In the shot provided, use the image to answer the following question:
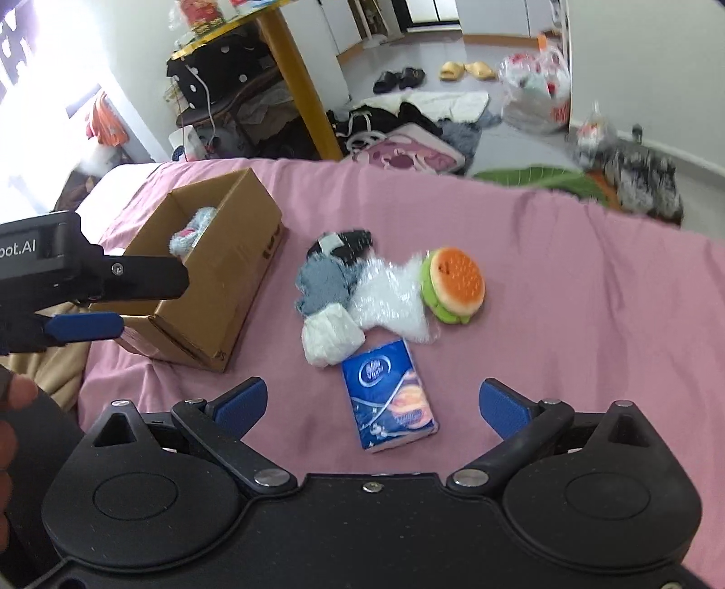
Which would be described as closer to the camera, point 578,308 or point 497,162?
point 578,308

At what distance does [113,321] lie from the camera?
16.5 cm

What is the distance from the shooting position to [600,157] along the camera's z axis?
2.644 ft

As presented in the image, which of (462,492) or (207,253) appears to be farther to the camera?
(207,253)

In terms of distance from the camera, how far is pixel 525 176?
93.6cm

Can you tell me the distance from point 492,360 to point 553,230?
0.138m

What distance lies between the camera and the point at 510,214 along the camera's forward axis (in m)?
0.292

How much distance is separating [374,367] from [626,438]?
18.2 cm

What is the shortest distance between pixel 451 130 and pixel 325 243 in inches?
42.69

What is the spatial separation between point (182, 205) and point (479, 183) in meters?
0.364

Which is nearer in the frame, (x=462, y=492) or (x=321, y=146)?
(x=462, y=492)

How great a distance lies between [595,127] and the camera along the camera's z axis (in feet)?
2.544

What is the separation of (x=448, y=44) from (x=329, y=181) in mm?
2294

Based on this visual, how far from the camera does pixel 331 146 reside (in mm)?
1022

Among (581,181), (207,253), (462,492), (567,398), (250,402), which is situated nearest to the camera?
(462,492)

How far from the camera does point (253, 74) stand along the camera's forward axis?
108.5 cm

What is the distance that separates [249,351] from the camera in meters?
0.294

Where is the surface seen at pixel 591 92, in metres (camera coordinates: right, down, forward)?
(0.724, -0.682, 0.777)

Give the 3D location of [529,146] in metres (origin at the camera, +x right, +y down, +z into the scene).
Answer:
(0.560, -0.544, 1.014)

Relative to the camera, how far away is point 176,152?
3.633 ft

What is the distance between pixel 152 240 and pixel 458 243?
1.161ft

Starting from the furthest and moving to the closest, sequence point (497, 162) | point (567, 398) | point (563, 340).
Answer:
point (497, 162) > point (563, 340) > point (567, 398)

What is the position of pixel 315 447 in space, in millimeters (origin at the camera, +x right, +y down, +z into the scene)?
(-42, 108, 227)
